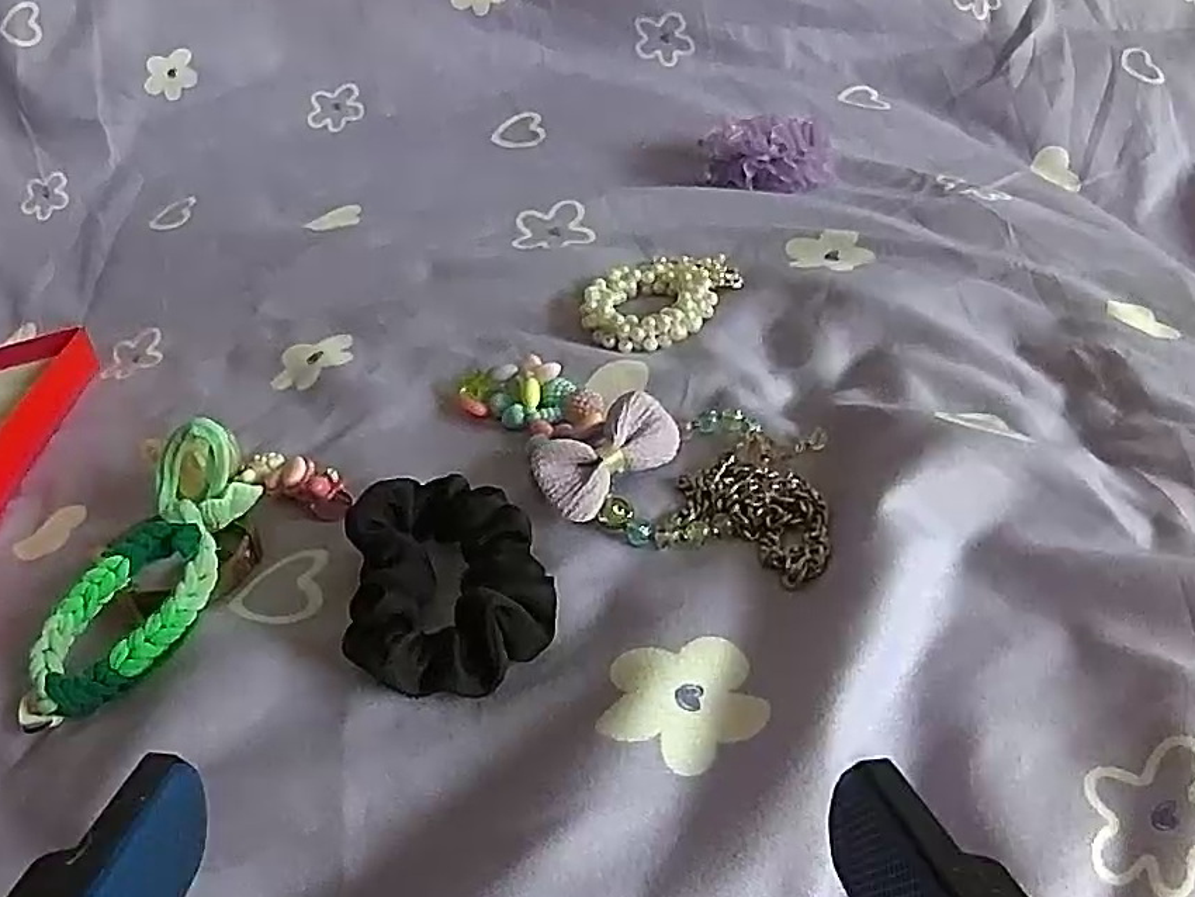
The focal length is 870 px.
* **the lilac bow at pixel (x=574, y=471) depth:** 27.3 cm
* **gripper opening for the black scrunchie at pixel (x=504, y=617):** 5.3 cm
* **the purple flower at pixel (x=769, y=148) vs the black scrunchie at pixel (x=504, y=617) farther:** the purple flower
